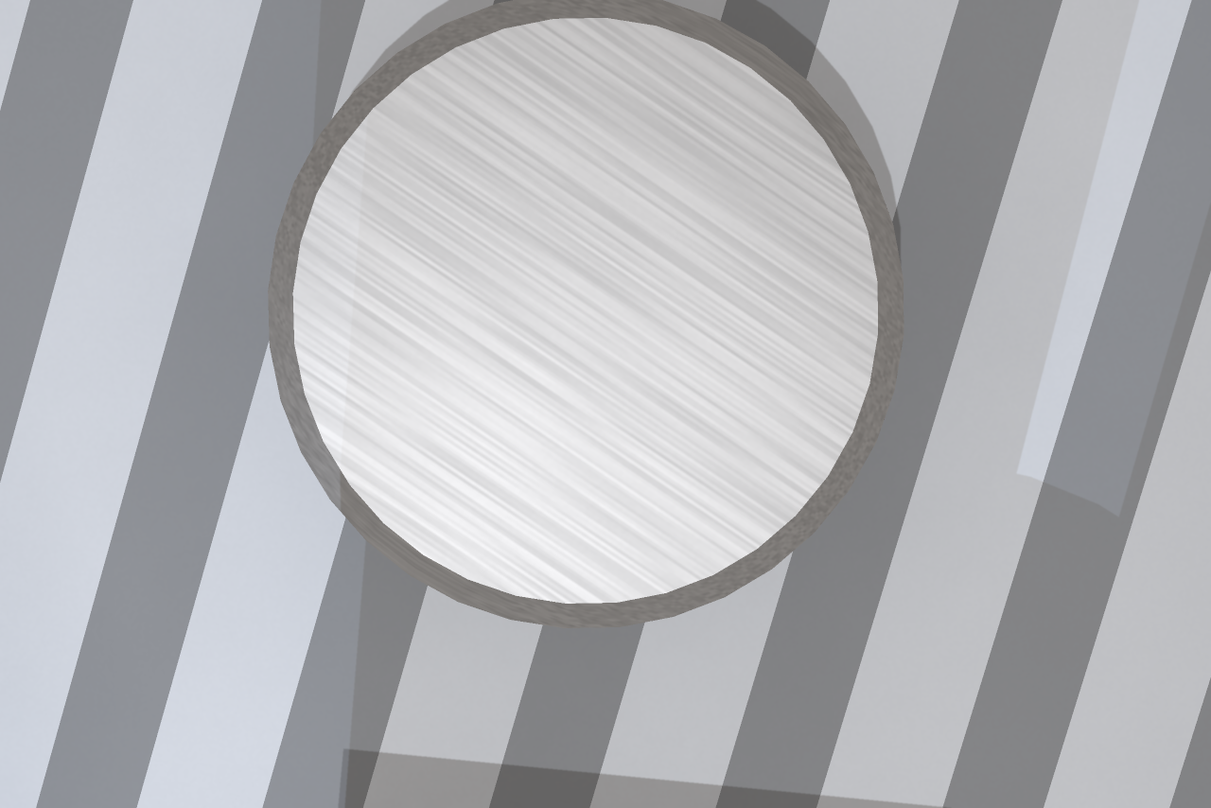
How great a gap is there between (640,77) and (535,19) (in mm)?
16

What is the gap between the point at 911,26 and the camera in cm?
28.4

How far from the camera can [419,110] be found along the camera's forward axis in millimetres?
250

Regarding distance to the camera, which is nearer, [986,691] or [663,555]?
[663,555]

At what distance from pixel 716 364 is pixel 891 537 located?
0.053 m

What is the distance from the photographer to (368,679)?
0.290 m

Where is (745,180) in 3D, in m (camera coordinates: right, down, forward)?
(0.018, -0.029, 0.250)

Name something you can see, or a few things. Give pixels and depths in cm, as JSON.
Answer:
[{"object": "can", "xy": [586, 310], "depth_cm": 25.1}]

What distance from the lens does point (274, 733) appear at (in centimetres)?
29.0

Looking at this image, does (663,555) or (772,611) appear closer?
(663,555)

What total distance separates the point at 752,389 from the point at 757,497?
0.56 inches

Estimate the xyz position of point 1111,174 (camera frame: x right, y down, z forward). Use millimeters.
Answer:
(75, -34, 285)

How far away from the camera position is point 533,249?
0.823ft

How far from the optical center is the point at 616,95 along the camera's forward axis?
0.820ft

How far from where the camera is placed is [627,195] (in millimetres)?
251

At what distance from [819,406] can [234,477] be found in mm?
92

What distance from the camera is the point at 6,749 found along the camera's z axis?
0.291 m
